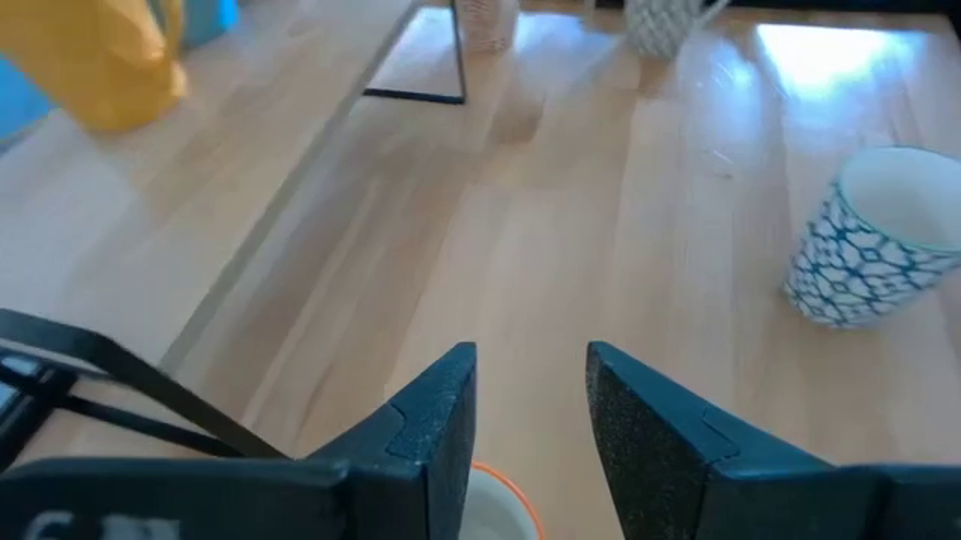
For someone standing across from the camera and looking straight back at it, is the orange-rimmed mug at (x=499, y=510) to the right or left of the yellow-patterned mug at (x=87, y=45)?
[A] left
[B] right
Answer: A
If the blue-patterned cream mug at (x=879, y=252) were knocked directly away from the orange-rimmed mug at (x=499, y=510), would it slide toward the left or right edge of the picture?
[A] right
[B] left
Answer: A
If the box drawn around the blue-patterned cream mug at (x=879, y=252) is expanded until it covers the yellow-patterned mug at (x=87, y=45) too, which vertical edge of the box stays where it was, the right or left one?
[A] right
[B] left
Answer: A
